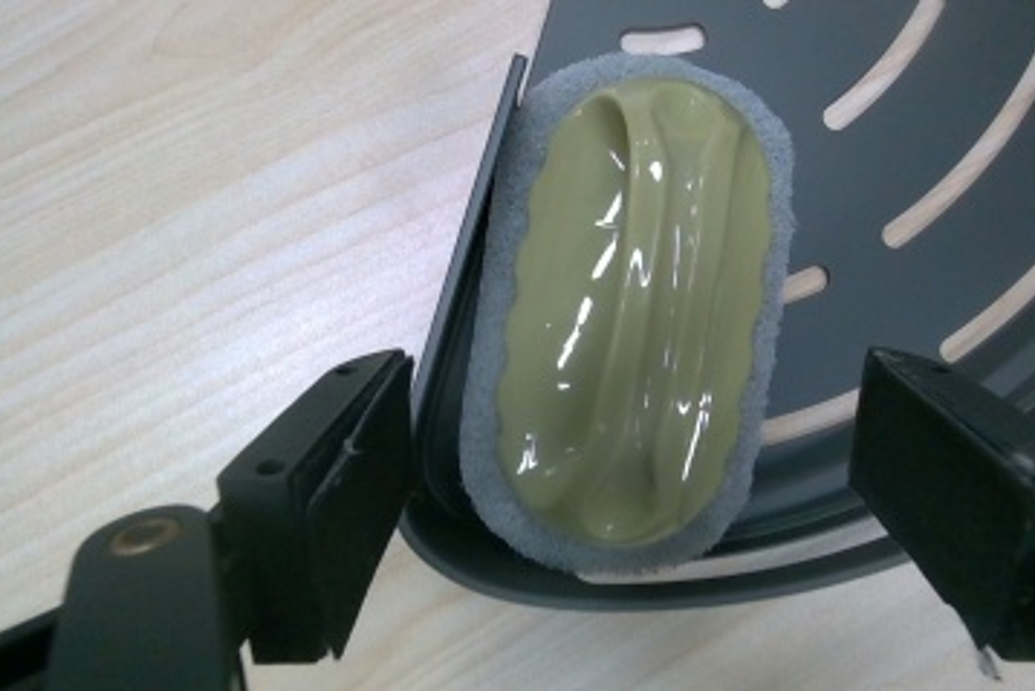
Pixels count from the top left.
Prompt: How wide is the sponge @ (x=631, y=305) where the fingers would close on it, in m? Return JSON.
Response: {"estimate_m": 0.079}

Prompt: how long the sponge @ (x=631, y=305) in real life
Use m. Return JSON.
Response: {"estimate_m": 0.137}

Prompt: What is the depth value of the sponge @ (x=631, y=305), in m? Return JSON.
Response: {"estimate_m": 0.144}

